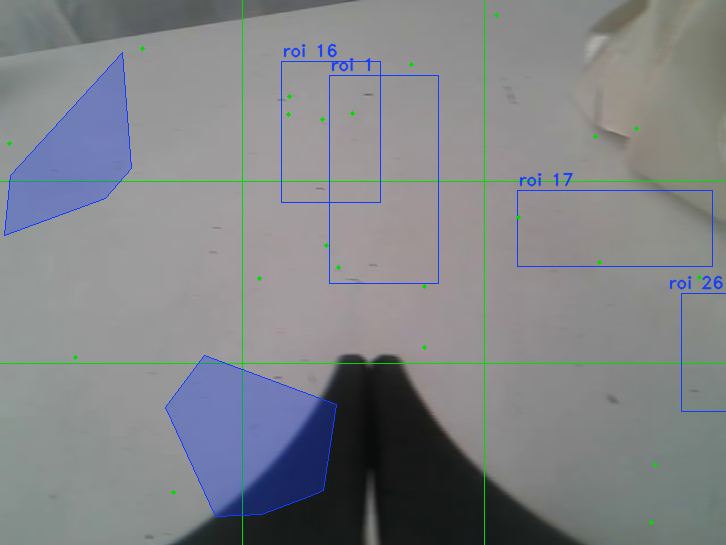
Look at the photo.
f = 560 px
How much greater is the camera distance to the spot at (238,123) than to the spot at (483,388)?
9.0 inches.
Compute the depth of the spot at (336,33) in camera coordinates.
22.8 inches.
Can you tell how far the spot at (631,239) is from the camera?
11.5 inches.
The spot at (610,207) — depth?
12.3 inches.
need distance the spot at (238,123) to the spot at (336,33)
7.0 inches.
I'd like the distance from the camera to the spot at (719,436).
8.2 inches.
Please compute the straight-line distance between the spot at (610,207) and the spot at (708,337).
3.7 inches.
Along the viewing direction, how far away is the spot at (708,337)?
9.5 inches.
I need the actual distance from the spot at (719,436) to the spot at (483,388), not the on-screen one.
3.4 inches.
